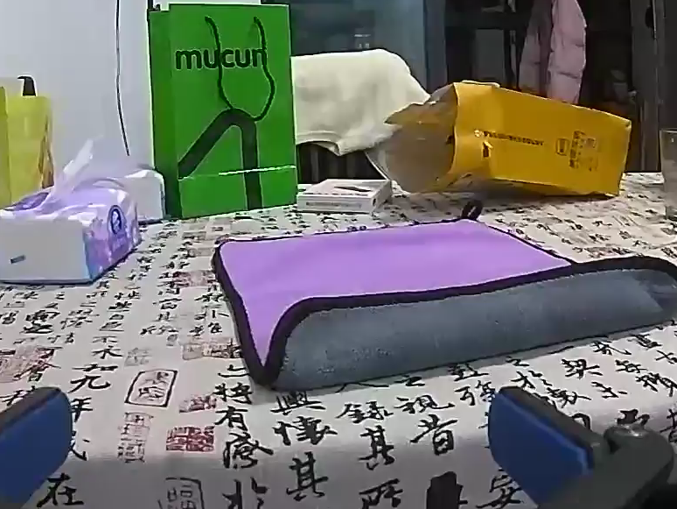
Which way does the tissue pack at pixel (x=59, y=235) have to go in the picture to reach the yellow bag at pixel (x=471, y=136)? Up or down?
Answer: up
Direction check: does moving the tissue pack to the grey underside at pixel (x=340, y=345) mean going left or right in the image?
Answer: right
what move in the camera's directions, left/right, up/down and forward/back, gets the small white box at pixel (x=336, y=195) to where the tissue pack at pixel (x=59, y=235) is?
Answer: left 9.9 in, then down 1.9 in, then back 11.3 in
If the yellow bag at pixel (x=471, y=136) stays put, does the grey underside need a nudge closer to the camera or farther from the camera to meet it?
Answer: farther
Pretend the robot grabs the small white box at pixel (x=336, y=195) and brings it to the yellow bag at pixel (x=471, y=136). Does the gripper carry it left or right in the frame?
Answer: right
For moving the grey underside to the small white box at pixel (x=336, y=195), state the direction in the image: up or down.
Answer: up
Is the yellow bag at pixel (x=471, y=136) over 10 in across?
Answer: no
